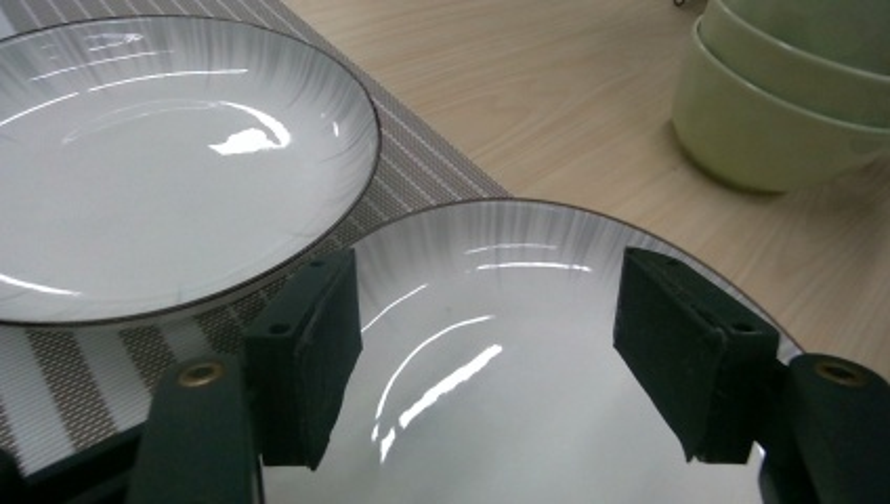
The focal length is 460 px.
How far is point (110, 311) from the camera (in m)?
0.165
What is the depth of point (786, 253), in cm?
24.0
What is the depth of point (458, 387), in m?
0.157
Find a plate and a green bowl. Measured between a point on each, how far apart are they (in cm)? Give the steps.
Plate: at (189, 131), depth ≈ 22.9 cm
Green bowl: at (760, 141), depth ≈ 22.4 cm
Offset across the image ≈ 28.6 cm
Depth offset = 22.9 − 22.4 = 0.5 cm
Straight-line distance = √(offset across the image² + depth offset²) = √(28.6² + 0.5²) = 28.6 cm
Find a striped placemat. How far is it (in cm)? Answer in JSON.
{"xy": [78, 372], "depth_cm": 15.2}
